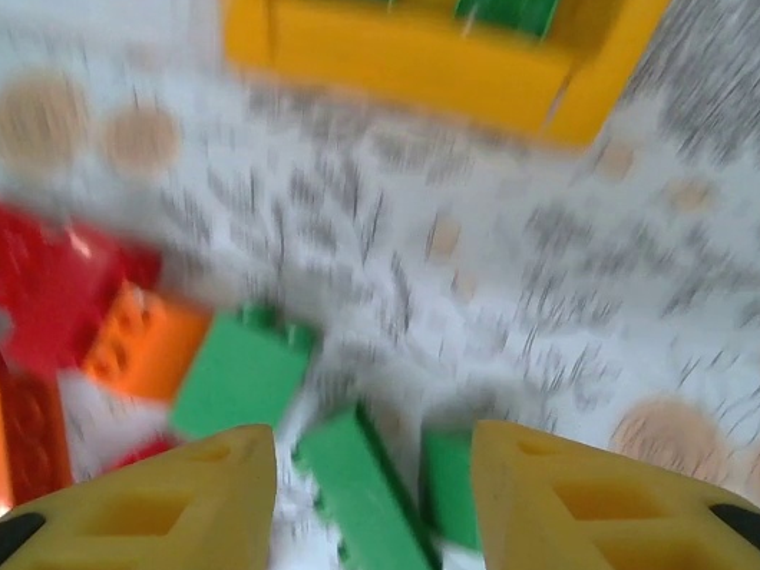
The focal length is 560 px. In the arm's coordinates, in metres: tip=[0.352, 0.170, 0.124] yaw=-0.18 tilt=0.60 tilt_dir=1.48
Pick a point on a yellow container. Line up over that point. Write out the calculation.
Yellow container: at (552, 92)
Spot straight below the gripper: (388, 383)
Gap right in the image ≈ 0.051 m
Gap up in the image ≈ 0.087 m
Image right, in the arm's axes = (cos(yaw), sin(yaw)) = (cos(-0.18), sin(-0.18)) = (0.984, -0.179)
Image up, in the arm's axes = (-sin(yaw), cos(yaw)) = (0.179, 0.984)
Move = gap right * image right + gap up * image up = 0.051 * (0.984, -0.179) + 0.087 * (0.179, 0.984) = (0.066, 0.076) m
Goal = tip + move = (0.352, 0.170) + (0.066, 0.076) = (0.418, 0.246) m
Length of the move = sqrt(0.066^2 + 0.076^2) = 0.101 m
Already lined up (within 0.02 m)? 0.101 >= 0.02, so no
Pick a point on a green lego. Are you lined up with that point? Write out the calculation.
Green lego: at (243, 380)
Spot straight below the gripper: (388, 383)
Gap right in the image ≈ -0.043 m
Gap up in the image ≈ 0.004 m
Image right, in the arm's axes = (cos(yaw), sin(yaw)) = (cos(-0.18), sin(-0.18)) = (0.984, -0.179)
Image up, in the arm's axes = (-sin(yaw), cos(yaw)) = (0.179, 0.984)
Move = gap right * image right + gap up * image up = -0.043 * (0.984, -0.179) + 0.004 * (0.179, 0.984) = (-0.042, 0.012) m
Goal = tip + move = (0.352, 0.170) + (-0.042, 0.012) = (0.310, 0.182) m
Length of the move = sqrt((-0.042)^2 + 0.012^2) = 0.044 m
Lined up (within 0.02 m)? 0.044 >= 0.02, so no
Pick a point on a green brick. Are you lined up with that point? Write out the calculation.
Green brick: at (446, 500)
Spot straight below the gripper: (388, 383)
Gap right in the image ≈ 0.017 m
Gap up in the image ≈ -0.033 m
Image right, in the arm's axes = (cos(yaw), sin(yaw)) = (cos(-0.18), sin(-0.18)) = (0.984, -0.179)
Image up, in the arm's axes = (-sin(yaw), cos(yaw)) = (0.179, 0.984)
Move = gap right * image right + gap up * image up = 0.017 * (0.984, -0.179) + (-0.033) * (0.179, 0.984) = (0.011, -0.036) m
Goal = tip + move = (0.352, 0.170) + (0.011, -0.036) = (0.363, 0.134) m
Length of the move = sqrt(0.011^2 + (-0.036)^2) = 0.038 m
Lined up (within 0.02 m)? 0.038 >= 0.02, so no
